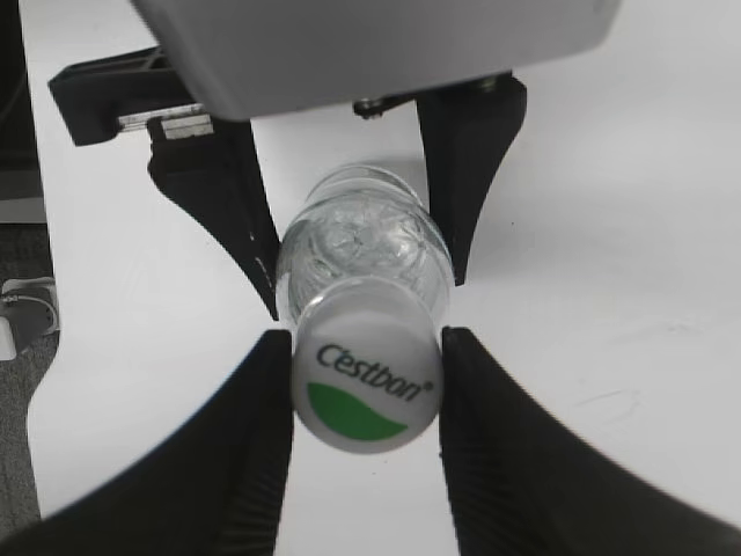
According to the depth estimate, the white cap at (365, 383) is 10.8 centimetres from the camera.
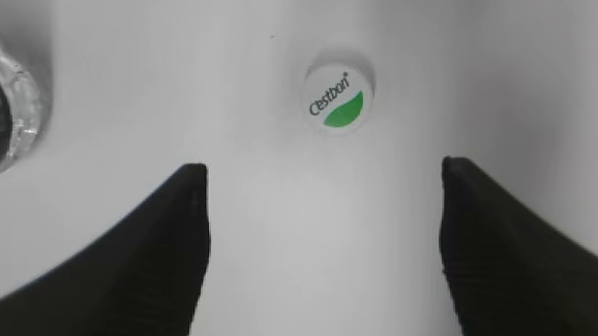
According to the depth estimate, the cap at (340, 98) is 20.5 centimetres from the camera.
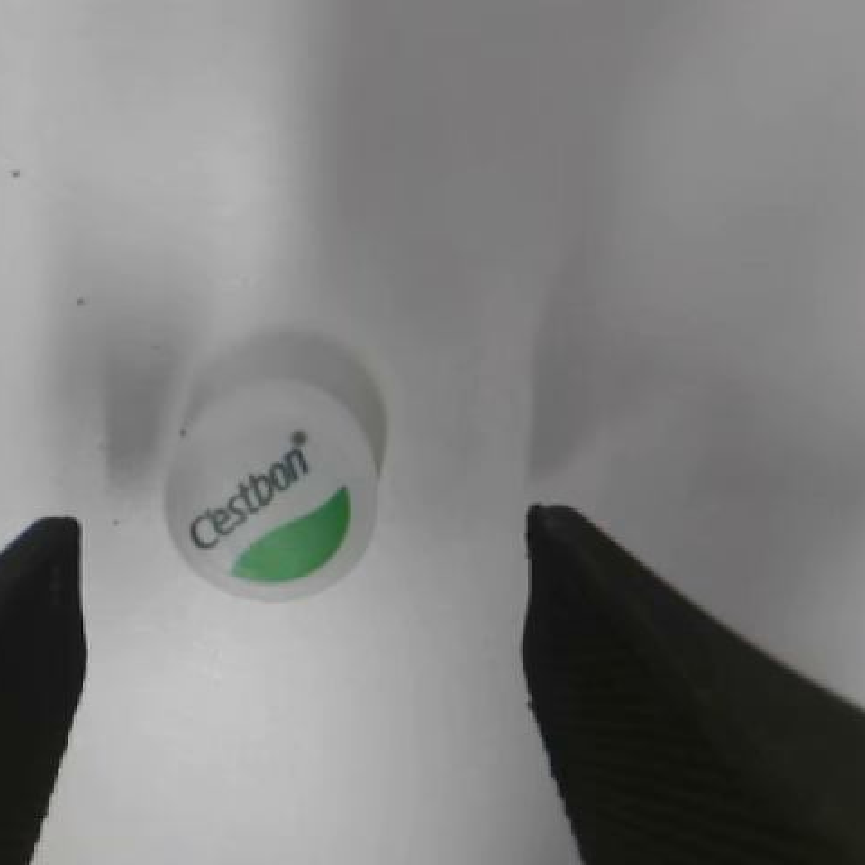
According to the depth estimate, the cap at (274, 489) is 11.7 centimetres from the camera.
